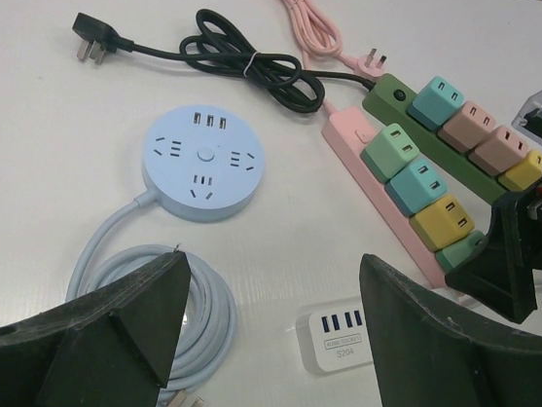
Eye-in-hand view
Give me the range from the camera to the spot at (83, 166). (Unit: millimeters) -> around 337 mm
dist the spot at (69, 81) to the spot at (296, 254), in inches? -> around 10.6 in
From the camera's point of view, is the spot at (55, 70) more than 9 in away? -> yes
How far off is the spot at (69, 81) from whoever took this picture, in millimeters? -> around 367 mm
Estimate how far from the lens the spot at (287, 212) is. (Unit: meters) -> around 0.374 m
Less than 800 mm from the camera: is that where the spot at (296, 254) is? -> yes
